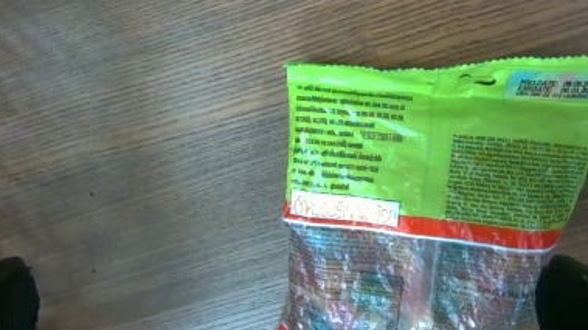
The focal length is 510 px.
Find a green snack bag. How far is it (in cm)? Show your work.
Pixel: (441, 154)
Edge pixels: (286, 206), (565, 221)
Size in pixels = sqrt((565 - 286)**2 + (221 - 206)**2) = 279 px
True size ~ 12.2 cm
Distance from the camera = focal length * true size / size in pixels = 510 * 12.2 / 279 = 22.3 cm
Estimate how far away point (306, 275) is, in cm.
23.9
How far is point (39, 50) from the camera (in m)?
0.27
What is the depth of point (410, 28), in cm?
24.4
